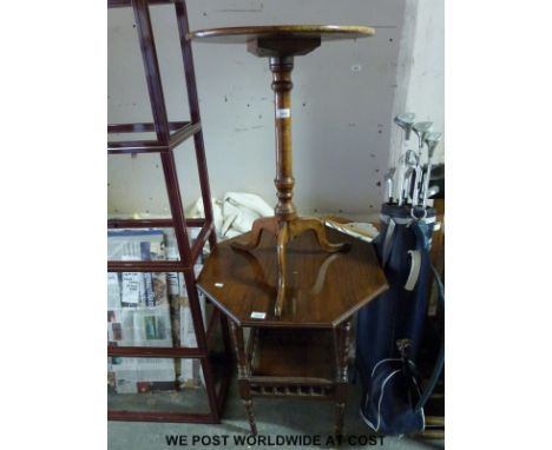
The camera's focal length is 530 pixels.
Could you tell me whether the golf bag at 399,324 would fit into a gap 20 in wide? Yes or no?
yes
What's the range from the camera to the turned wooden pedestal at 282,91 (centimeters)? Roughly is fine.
about 148 cm
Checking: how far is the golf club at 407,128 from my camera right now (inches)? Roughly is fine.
about 64 in
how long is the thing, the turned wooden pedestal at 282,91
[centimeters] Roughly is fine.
about 78 cm
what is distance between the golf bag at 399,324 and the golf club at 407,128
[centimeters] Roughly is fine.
about 66 cm
